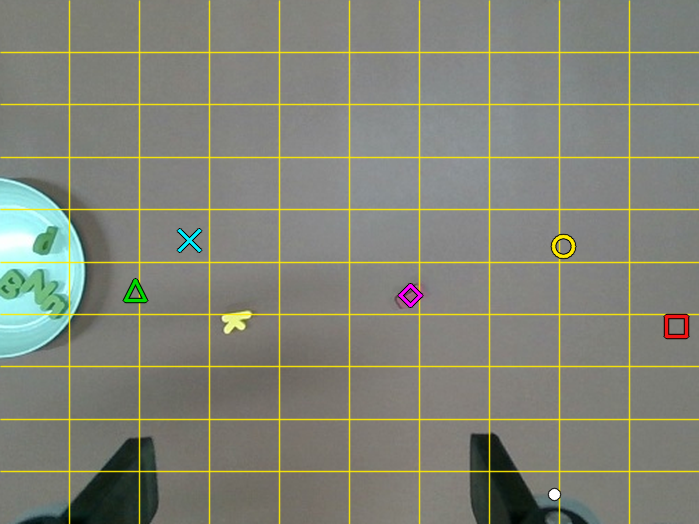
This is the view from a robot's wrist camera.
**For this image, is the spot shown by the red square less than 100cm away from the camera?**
Yes

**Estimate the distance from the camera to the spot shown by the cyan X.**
The camera is 60.3cm from the spot shown by the cyan X.

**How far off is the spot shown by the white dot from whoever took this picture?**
Maybe 64.0cm.

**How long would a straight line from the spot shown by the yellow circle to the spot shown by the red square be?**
~16.6cm

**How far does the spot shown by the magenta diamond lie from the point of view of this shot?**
Its depth is about 60.7cm.

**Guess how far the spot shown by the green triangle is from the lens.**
Looks like 60.8cm.

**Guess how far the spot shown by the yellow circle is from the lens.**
It's roughly 61.0cm from the lens.

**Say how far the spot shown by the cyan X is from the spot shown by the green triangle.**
~8.5cm

